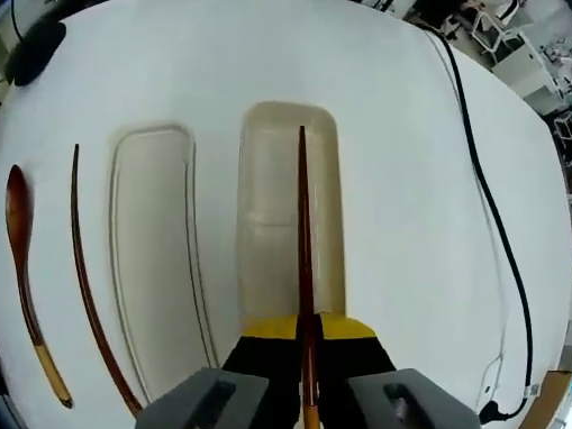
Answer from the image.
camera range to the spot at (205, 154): 13.1 centimetres
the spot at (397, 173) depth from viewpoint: 15.7 centimetres
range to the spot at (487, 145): 19.6 centimetres
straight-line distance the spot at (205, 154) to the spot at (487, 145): 29.3 centimetres
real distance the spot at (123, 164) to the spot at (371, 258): 16.6 centimetres
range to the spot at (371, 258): 14.1 centimetres
